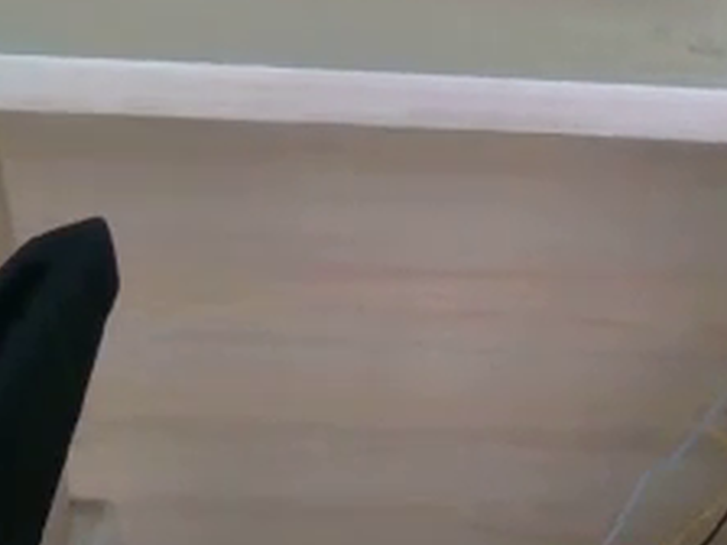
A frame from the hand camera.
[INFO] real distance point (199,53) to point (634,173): 592 mm.
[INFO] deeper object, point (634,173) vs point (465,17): Point (634,173).
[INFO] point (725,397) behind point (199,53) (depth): 650 mm.
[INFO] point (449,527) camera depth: 1111 mm.
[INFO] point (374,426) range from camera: 1032 mm.
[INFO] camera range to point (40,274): 121 mm.
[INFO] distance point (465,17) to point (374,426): 706 mm.
